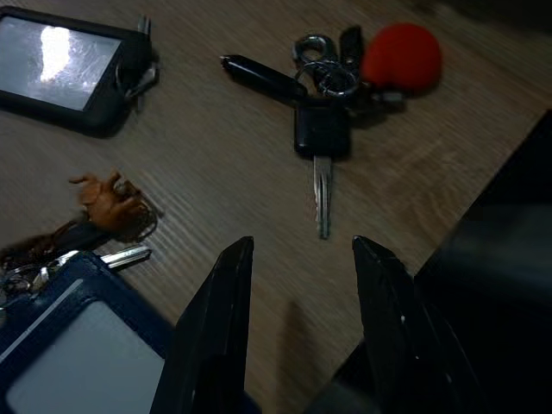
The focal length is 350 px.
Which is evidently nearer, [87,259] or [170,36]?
[87,259]

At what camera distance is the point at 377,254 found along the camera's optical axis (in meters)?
0.095

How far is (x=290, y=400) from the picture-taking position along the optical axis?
13.9cm

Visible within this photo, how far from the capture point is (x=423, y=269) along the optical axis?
0.549 feet

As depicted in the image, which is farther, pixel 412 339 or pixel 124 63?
pixel 124 63

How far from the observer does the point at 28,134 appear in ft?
0.594

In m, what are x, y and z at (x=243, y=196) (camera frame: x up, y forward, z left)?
(0.006, 0.170, 0.016)

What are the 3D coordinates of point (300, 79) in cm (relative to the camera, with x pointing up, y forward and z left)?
(7.1, 19.0, -1.3)

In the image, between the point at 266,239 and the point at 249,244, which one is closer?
the point at 249,244

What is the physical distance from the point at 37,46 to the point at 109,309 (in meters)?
0.157

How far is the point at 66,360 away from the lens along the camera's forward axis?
13.5 centimetres

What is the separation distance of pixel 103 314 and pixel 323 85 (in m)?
0.149

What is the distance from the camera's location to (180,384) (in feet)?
0.207

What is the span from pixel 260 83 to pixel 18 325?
156 mm

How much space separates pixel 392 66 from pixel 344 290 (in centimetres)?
11.7

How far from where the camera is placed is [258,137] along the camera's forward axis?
0.181m

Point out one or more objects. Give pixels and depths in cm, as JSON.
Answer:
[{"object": "keys", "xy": [323, 129], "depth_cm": 17.1}]

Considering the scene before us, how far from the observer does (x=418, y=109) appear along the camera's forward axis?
0.611 ft
